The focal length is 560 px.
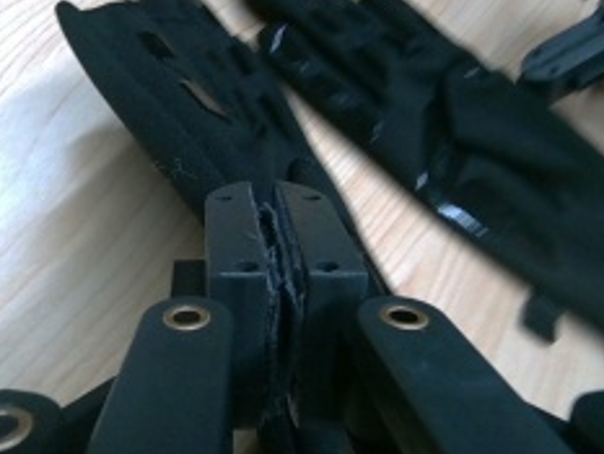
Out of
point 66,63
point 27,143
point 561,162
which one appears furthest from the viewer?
point 561,162

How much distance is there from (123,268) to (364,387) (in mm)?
97

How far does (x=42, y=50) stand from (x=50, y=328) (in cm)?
9.5

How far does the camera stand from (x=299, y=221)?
0.332 ft

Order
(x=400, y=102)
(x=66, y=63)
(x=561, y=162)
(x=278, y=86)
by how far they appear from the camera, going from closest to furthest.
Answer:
1. (x=66, y=63)
2. (x=278, y=86)
3. (x=400, y=102)
4. (x=561, y=162)

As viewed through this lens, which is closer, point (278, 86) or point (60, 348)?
point (60, 348)

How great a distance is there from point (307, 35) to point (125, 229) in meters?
0.11

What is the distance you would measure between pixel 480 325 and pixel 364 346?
147mm

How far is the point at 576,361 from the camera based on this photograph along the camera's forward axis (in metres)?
0.22

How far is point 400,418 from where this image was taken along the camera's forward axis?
0.209 feet

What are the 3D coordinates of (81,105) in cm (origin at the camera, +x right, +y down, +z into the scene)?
(-7.0, -3.9, 17.2)

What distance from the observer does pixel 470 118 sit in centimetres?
24.5

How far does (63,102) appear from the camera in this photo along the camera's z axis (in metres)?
0.17

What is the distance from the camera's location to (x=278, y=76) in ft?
0.70

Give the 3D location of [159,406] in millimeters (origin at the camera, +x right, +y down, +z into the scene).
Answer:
(-15, 19, 59)

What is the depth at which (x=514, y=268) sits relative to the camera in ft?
0.75

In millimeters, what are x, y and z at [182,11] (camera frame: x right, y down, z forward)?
(-43, -77, 198)

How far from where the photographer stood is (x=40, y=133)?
0.16 metres

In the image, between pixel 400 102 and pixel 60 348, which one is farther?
pixel 400 102

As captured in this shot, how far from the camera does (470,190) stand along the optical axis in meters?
0.23

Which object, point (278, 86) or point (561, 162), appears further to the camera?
point (561, 162)

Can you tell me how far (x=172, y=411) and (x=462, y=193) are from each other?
18.9 cm
